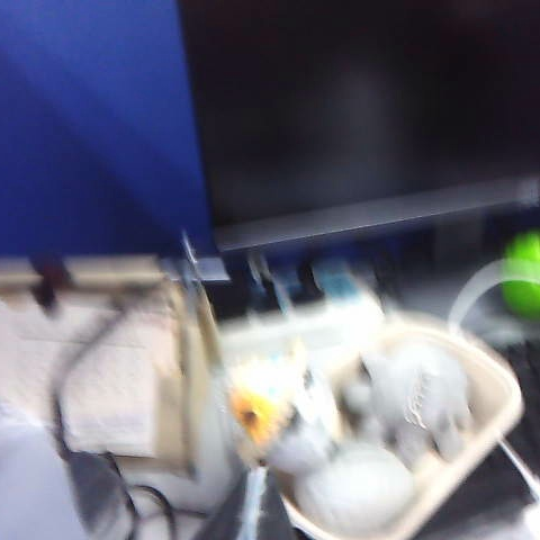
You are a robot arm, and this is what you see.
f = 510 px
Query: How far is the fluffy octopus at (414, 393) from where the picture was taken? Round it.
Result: roughly 33 cm
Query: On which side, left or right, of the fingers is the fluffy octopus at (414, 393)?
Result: right
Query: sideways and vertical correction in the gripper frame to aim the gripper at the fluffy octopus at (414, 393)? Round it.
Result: 8 cm right; 15 cm down
